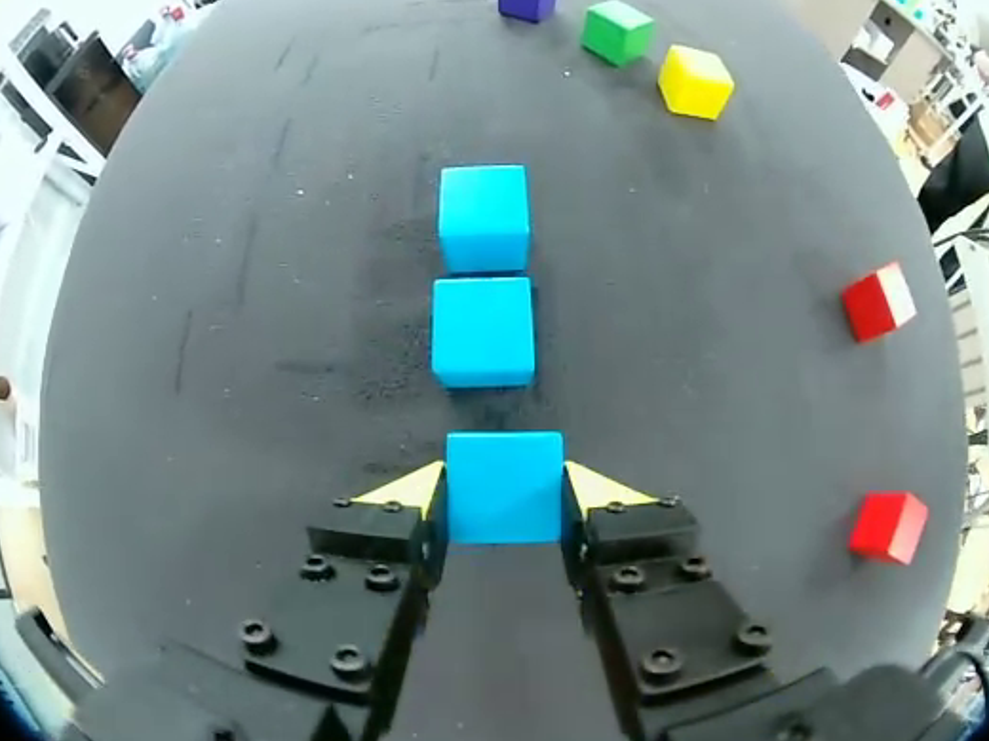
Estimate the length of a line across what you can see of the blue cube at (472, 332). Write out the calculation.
Actual size ≈ 3.1 cm
Opposite edges: (433, 334), (534, 331)
Size in pixels = sqrt((534 - 433)^2 + (334 - 331)^2) = 101 px
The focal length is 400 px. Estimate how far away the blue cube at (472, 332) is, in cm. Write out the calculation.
Distance = focal length * actual size / size in pixels = 400 * 3.1 / 101 = 12.3 cm
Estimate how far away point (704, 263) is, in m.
0.161
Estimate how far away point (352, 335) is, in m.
0.150
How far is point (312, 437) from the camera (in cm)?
13.7
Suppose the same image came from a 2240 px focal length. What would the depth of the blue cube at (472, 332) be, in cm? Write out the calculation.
Distance = focal length * actual size / size in pixels = 2240 * 3.1 / 101 = 68.8 cm
